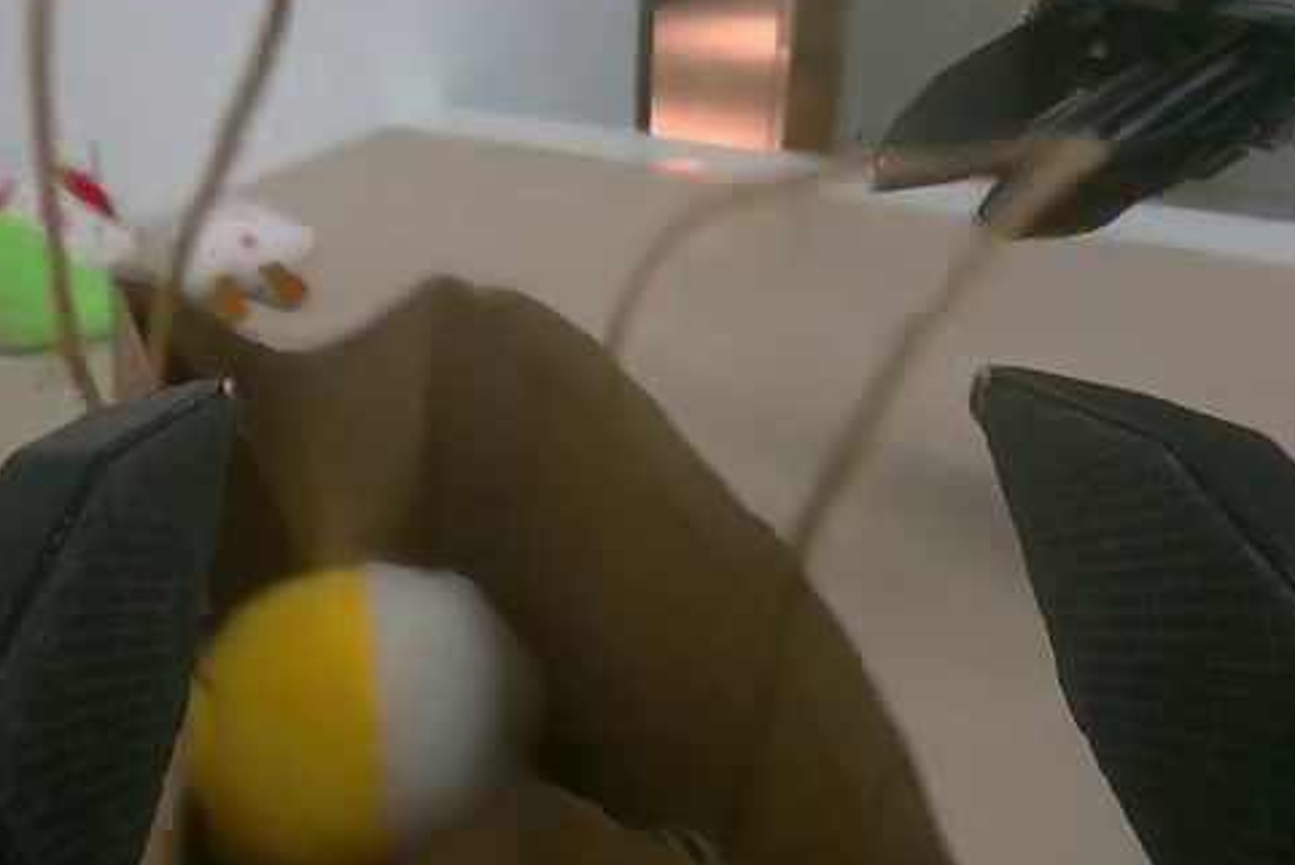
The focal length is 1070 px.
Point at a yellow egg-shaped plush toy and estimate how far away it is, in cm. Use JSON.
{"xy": [364, 699], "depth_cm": 23.0}
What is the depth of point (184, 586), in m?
0.087
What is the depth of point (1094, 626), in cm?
8.3
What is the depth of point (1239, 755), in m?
0.067
